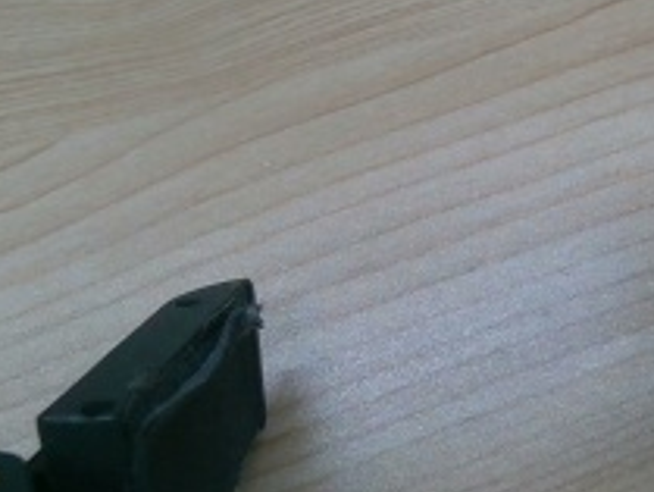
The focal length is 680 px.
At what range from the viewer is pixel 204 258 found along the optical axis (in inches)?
4.95

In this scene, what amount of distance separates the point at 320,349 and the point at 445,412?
0.077 ft

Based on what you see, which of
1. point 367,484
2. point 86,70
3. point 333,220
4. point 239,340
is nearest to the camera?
point 239,340

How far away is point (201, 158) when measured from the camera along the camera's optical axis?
137 mm

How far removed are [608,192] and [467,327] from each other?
0.040 metres

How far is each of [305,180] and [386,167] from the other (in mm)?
16

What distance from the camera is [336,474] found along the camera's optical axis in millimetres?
105

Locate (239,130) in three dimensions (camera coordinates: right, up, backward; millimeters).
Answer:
(-16, 22, -140)

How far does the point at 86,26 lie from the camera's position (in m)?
0.158

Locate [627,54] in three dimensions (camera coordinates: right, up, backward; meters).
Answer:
(0.065, 0.042, -0.141)

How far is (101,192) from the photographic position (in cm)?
13.5

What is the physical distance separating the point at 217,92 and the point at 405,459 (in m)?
0.083

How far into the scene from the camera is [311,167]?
0.134 m

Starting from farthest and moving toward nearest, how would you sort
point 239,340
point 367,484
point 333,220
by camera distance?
1. point 333,220
2. point 367,484
3. point 239,340

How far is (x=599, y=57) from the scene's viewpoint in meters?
0.141

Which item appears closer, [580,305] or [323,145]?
[580,305]

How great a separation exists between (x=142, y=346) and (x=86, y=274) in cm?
5.7

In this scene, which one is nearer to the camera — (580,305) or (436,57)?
(580,305)

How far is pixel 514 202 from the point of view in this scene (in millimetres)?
126

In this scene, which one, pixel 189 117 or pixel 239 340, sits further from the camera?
pixel 189 117

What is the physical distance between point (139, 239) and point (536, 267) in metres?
0.071

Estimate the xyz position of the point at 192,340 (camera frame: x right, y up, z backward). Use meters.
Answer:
(-0.014, -0.010, -0.076)

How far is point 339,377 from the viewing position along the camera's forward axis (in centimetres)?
11.3
